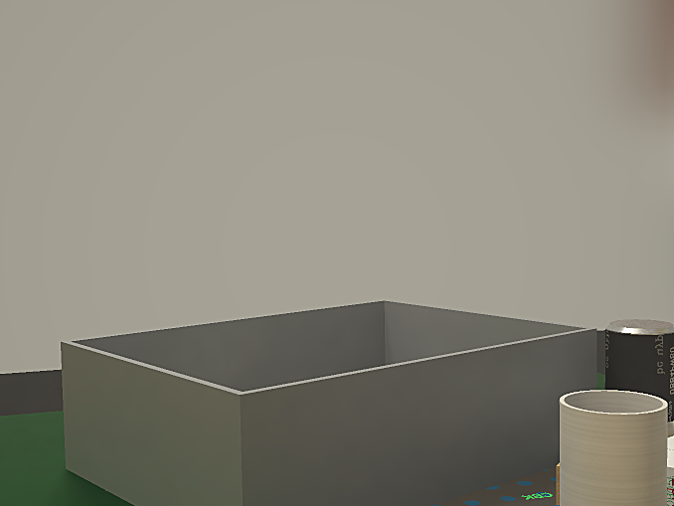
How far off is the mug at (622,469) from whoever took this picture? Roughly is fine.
0.66 metres
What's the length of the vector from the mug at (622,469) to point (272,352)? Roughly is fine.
0.48 metres
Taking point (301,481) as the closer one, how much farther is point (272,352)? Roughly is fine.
0.34 metres
